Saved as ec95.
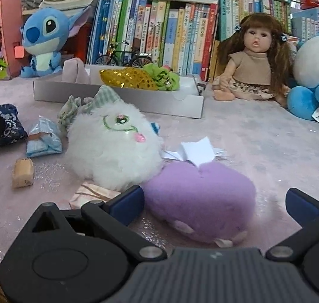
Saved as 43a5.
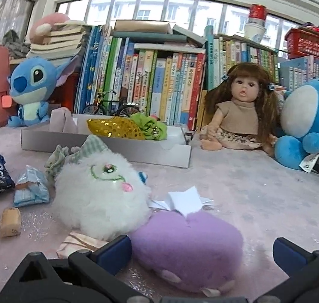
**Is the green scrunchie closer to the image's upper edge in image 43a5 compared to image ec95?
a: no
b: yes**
a: no

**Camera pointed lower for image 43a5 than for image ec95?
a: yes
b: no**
b: no

